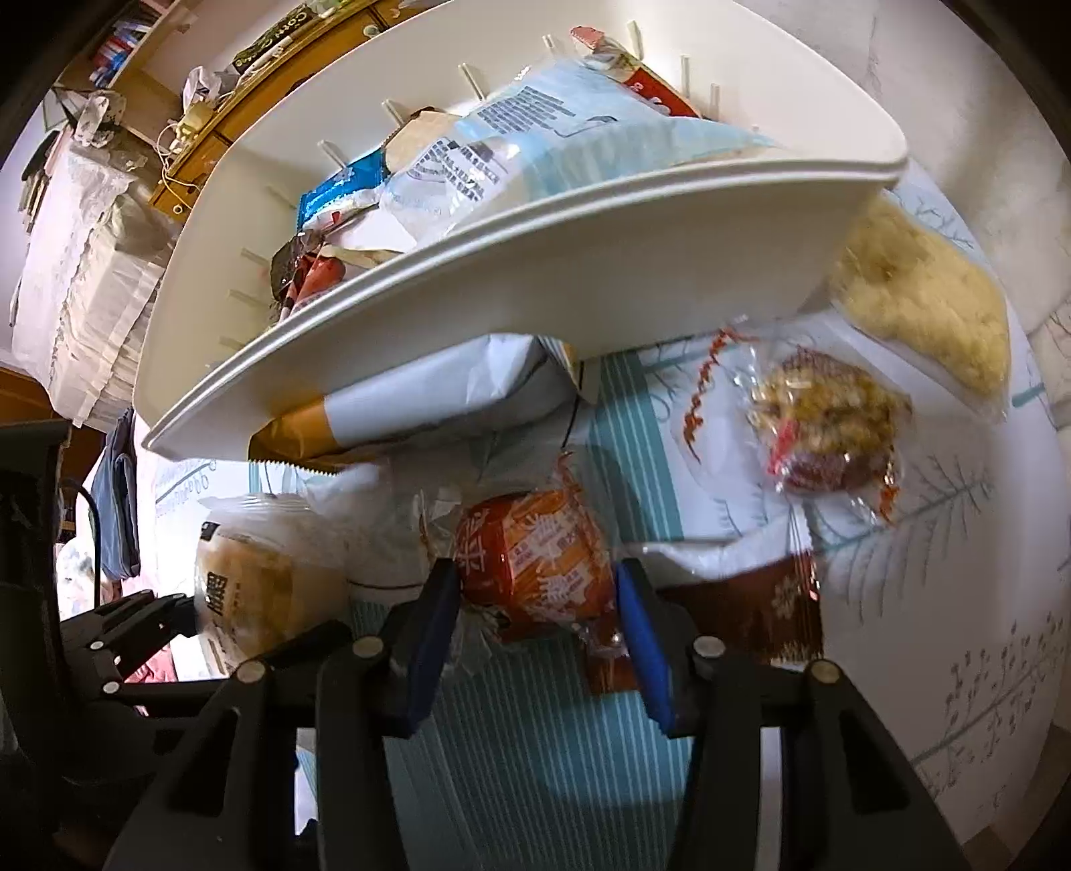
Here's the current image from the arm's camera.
To increase the gap between the dark brown sachet at (x=757, y=604) and the orange-red snack packet at (x=536, y=563) by moving only the dark brown sachet at (x=757, y=604), do I sweep it right or left in the image?
=> right
To put a marker next to the dark brown sachet at (x=757, y=604) on the side nearest the orange-red snack packet at (x=536, y=563), should it go on the right or left of the dark brown sachet at (x=757, y=604) in the photo?
=> left
